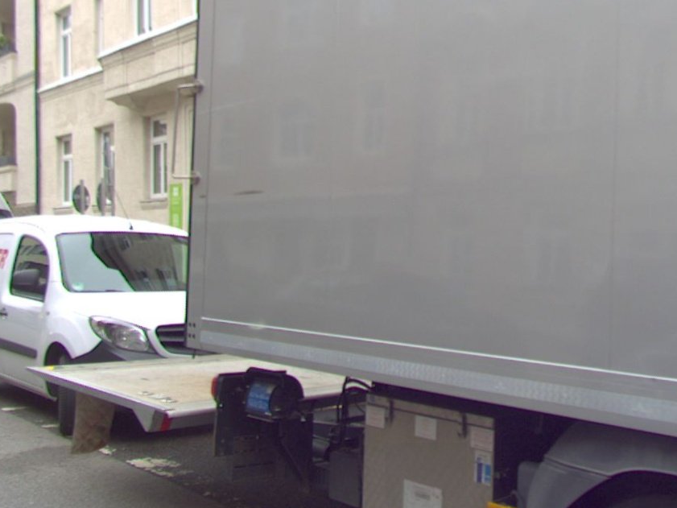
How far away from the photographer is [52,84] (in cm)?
2504

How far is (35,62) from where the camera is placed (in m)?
26.1

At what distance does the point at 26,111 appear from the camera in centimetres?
2668

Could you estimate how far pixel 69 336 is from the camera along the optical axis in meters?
6.51

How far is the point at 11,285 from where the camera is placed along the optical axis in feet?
22.9

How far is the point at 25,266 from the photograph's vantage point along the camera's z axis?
7753 mm

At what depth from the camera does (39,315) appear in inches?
277

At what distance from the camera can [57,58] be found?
25.0m

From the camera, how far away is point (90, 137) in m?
22.9
